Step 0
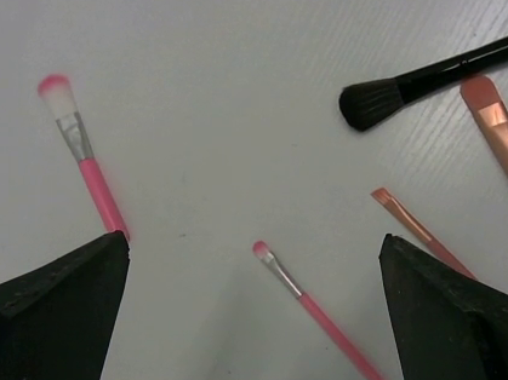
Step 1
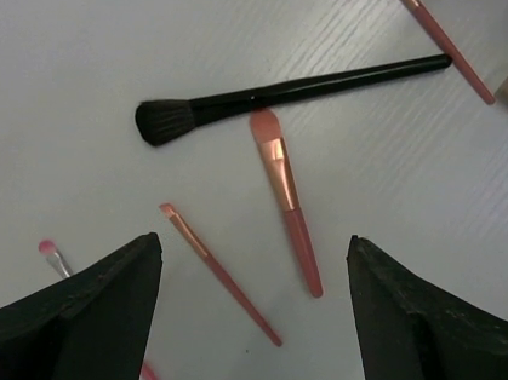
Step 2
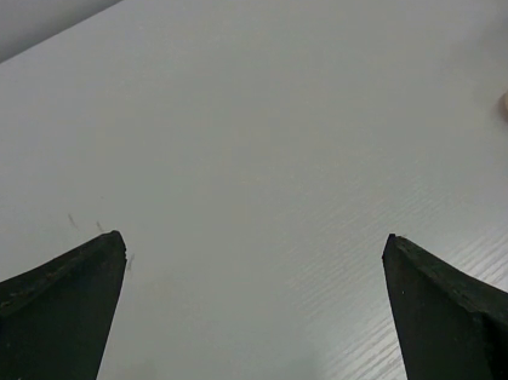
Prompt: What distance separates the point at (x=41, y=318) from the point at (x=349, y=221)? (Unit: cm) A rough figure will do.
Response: 26

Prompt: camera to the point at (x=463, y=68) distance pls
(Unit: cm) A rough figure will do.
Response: 38

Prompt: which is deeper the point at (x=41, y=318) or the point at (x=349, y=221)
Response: point at (x=349, y=221)

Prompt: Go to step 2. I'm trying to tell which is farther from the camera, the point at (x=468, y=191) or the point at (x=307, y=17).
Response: point at (x=307, y=17)

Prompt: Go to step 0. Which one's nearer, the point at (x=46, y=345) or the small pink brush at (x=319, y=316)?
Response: point at (x=46, y=345)

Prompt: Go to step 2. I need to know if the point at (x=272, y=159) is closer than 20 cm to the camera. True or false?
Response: False

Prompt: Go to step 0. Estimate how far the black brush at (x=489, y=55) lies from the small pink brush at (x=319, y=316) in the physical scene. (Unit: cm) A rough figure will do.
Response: 16

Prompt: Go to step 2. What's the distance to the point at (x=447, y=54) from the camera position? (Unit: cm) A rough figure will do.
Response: 39

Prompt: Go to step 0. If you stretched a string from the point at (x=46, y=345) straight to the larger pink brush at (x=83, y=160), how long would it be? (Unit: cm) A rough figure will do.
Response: 23

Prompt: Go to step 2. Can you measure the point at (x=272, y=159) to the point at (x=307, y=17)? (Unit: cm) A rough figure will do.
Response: 15

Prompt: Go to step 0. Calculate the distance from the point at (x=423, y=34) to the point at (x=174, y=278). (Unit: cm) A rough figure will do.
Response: 20

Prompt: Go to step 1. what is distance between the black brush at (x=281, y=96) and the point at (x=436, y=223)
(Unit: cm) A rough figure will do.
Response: 11

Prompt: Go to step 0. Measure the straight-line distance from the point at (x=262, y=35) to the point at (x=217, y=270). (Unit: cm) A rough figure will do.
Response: 14

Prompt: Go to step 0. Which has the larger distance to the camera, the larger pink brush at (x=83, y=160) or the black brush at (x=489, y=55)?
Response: larger pink brush

